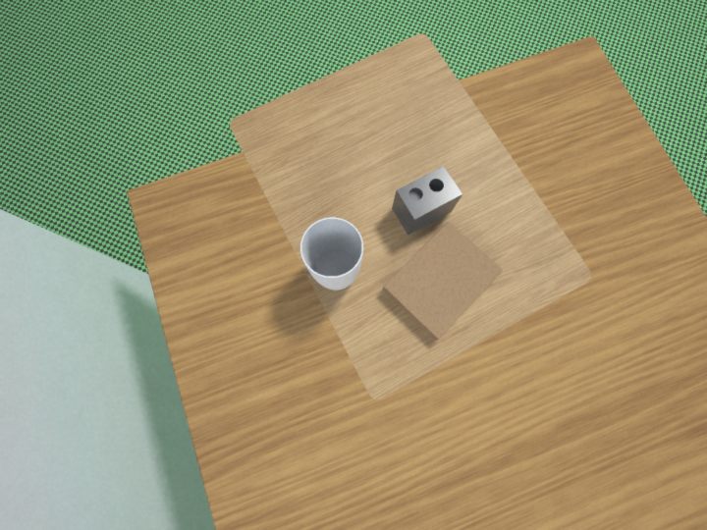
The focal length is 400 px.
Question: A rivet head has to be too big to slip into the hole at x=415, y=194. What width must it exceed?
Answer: 0.7 inches

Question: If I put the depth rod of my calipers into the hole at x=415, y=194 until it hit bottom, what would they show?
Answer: 0.3 inches

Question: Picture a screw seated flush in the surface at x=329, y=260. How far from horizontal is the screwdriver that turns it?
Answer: 90 deg

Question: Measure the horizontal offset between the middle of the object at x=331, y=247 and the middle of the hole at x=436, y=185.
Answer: 6.1 inches

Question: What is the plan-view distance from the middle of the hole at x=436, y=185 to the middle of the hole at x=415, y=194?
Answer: 1.1 inches

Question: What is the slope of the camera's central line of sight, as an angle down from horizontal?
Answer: 76 deg

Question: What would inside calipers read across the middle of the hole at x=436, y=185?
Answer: 0.7 inches

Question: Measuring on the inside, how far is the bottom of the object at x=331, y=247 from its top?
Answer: 3.9 inches

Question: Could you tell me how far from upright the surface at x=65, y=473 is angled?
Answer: 0 deg

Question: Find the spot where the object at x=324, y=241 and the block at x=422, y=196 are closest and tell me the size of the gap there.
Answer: 2.9 inches

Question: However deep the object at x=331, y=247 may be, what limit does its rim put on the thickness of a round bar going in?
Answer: 2.5 inches

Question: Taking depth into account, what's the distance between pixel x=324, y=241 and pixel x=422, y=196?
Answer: 5.2 inches

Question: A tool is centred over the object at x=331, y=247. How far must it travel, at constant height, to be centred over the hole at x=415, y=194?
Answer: 5.0 inches

